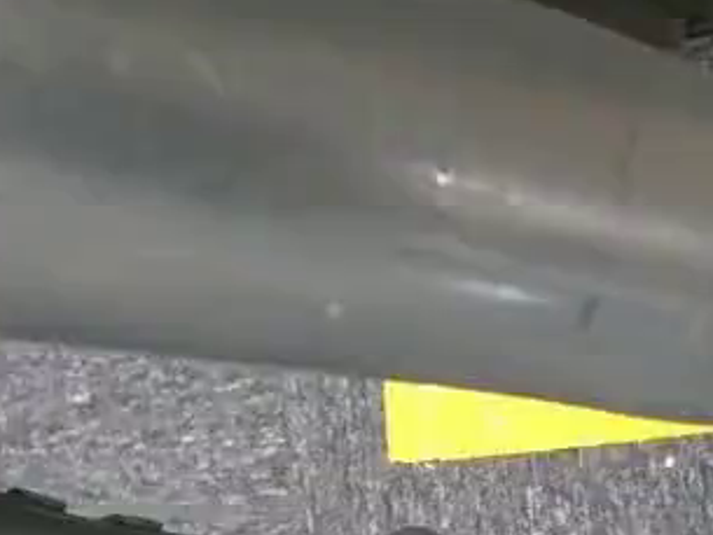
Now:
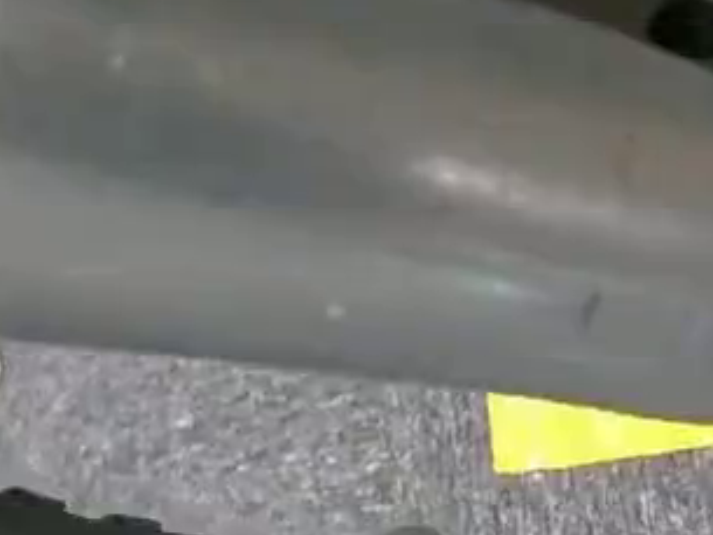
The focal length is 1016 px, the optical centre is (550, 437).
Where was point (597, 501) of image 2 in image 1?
[485, 493]
